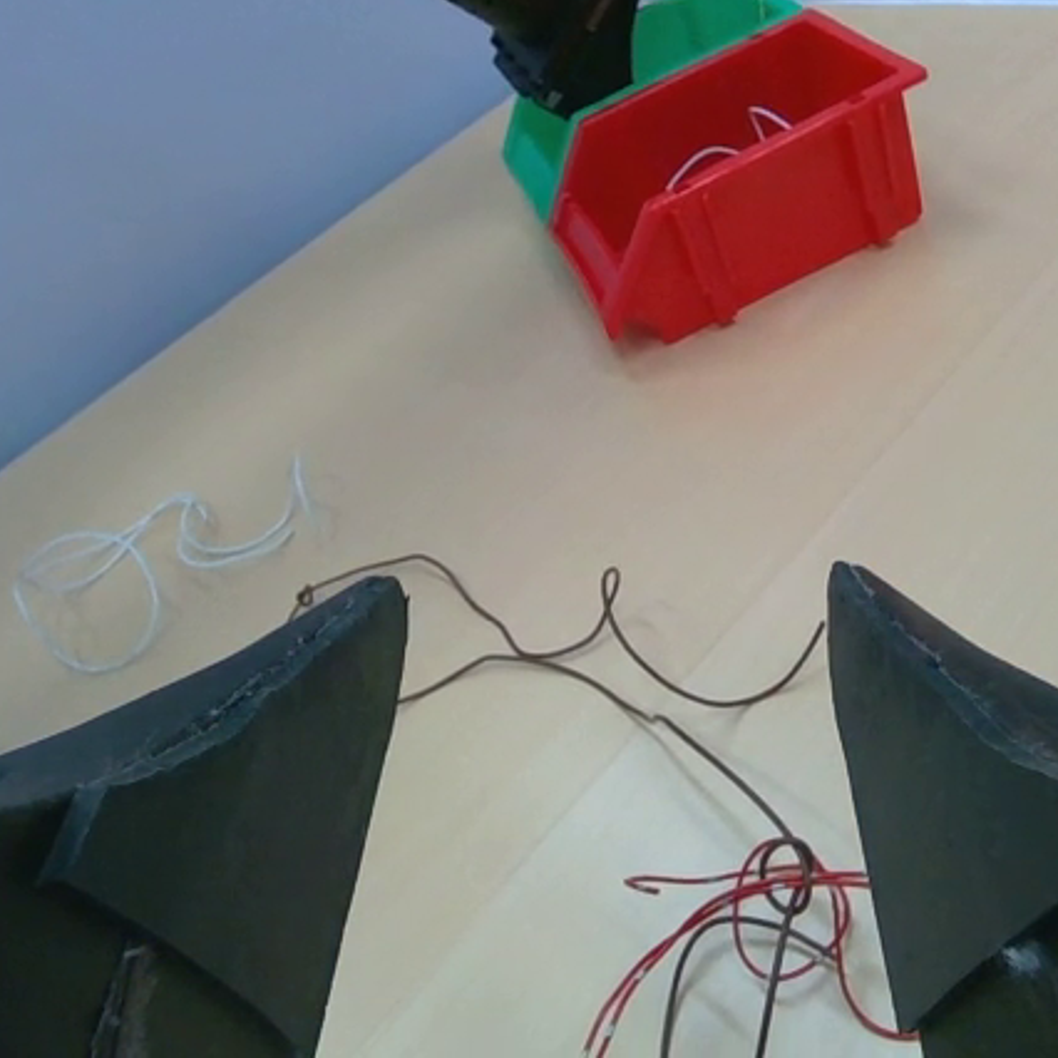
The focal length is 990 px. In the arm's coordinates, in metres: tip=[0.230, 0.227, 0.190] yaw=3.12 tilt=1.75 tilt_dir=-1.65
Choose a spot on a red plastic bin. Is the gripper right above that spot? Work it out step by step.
Red plastic bin: at (669, 262)
Going straight down, the gripper lands at: (839, 1019)
Gap right in the image ≈ -0.019 m
Gap up in the image ≈ 0.303 m
Image right, in the arm's axes = (cos(yaw), sin(yaw)) = (cos(3.12), sin(3.12)) = (-1.000, 0.022)
Image up, in the arm's axes = (-sin(yaw), cos(yaw)) = (-0.022, -1.000)
Move = gap right * image right + gap up * image up = -0.019 * (-1.000, 0.022) + 0.303 * (-0.022, -1.000) = (0.012, -0.303) m
Target = tip + move = (0.230, 0.227) + (0.012, -0.303) = (0.242, -0.076) m
Length of the move = sqrt(0.012^2 + (-0.303)^2) = 0.303 m
Lined up (within 0.02 m)? 0.303 >= 0.02, so no
